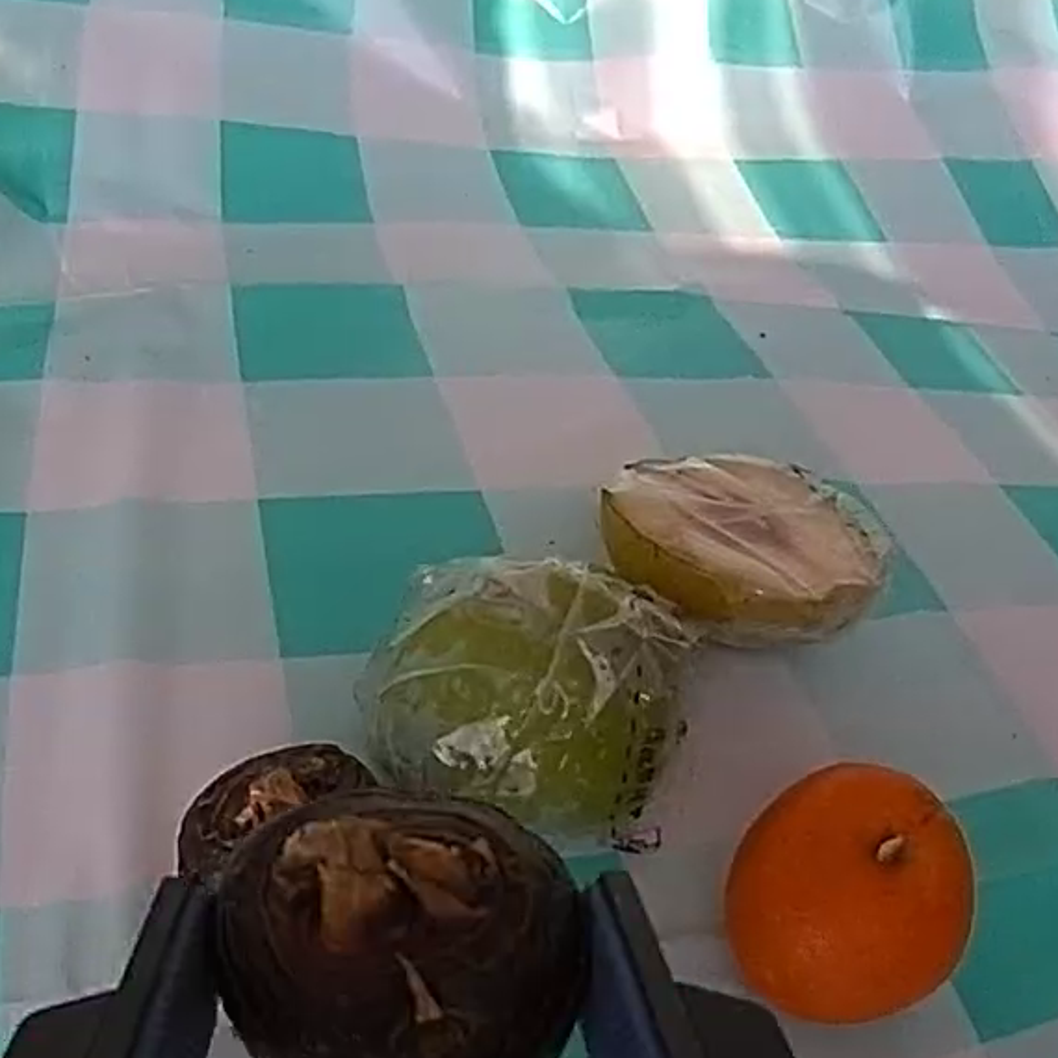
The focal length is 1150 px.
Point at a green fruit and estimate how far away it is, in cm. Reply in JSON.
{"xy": [524, 685], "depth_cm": 19.6}
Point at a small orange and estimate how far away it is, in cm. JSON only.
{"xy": [854, 869], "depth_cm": 16.7}
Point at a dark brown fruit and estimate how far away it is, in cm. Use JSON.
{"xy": [401, 945], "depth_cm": 10.6}
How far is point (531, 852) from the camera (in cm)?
11.7
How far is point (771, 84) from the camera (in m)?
0.48
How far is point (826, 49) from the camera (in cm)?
47.9
